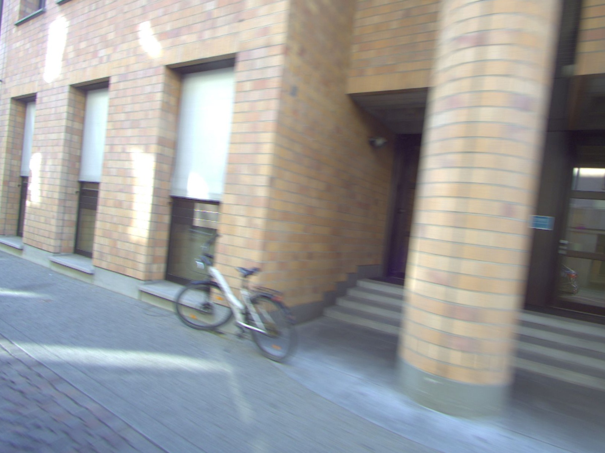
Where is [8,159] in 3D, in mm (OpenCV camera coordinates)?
(-6972, -1542, 9372)

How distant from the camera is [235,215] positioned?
15.6ft

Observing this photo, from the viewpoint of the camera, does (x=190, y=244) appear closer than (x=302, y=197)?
No

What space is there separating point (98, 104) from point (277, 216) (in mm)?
4964

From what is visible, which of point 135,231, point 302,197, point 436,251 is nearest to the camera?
point 436,251

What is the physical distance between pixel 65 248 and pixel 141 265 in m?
2.92

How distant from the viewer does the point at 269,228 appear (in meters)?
4.56

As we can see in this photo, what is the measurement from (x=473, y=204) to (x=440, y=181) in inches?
14.0

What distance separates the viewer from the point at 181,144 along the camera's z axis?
5923 millimetres

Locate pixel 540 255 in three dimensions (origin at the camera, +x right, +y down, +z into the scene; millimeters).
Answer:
(4044, 481, 6108)

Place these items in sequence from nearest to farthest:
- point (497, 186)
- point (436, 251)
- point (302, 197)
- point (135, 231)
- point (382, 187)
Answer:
point (497, 186) → point (436, 251) → point (302, 197) → point (135, 231) → point (382, 187)

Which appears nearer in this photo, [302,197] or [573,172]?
[302,197]

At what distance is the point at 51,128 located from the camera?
784cm

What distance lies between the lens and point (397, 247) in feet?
26.0

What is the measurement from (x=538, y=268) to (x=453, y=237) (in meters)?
4.09

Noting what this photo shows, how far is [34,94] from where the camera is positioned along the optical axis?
27.9 ft

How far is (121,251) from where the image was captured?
243 inches

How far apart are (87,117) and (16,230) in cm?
401

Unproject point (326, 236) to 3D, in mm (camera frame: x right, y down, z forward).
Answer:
(381, 149, 5732)

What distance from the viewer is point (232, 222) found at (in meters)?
4.77

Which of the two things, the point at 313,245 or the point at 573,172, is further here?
the point at 573,172

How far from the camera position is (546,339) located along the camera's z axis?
4.84 m

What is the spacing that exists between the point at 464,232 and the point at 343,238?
3.15 m
